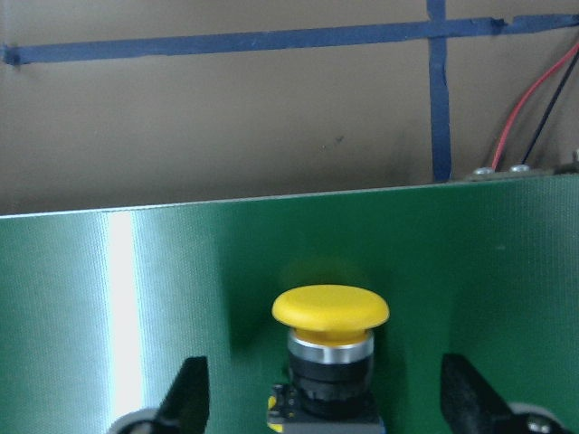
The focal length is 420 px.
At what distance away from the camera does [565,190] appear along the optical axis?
160 mm

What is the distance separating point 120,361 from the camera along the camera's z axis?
0.554ft

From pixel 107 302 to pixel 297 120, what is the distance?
0.437 feet

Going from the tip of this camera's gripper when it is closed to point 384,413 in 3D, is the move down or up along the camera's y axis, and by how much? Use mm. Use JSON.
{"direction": "down", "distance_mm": 20}

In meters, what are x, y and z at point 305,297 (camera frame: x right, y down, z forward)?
(0.005, 0.030, 0.154)

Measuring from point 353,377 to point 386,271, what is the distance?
0.042 m

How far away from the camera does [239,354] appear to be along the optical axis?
16.7 centimetres

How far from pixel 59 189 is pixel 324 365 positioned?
0.183 metres

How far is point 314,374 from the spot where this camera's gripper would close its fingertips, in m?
0.017

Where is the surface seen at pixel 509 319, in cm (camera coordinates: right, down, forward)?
(8.5, 4.0, 16.4)

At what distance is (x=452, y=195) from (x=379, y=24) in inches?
4.74

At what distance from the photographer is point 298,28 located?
0.761 ft

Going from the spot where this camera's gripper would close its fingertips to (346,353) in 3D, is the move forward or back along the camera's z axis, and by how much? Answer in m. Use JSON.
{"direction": "back", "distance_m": 0.018}

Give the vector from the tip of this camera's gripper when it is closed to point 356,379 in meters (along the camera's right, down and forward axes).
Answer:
(0.011, -0.002, -0.015)

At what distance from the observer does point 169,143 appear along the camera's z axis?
23.5 centimetres

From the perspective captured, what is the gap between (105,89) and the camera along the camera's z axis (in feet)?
0.772

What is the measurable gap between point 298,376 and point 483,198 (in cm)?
9.6

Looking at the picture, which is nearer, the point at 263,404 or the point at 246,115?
the point at 263,404

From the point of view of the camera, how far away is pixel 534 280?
0.163 m

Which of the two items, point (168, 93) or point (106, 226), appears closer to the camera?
point (106, 226)

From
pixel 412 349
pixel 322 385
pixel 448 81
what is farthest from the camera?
pixel 448 81

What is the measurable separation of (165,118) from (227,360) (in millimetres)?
138

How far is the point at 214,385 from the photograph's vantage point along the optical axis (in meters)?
0.167

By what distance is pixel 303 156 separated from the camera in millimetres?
233

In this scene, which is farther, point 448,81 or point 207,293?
point 448,81

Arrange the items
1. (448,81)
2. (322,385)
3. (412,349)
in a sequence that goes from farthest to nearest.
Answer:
(448,81), (412,349), (322,385)

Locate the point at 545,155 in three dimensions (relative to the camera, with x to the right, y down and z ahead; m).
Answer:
(0.139, -0.034, 0.229)
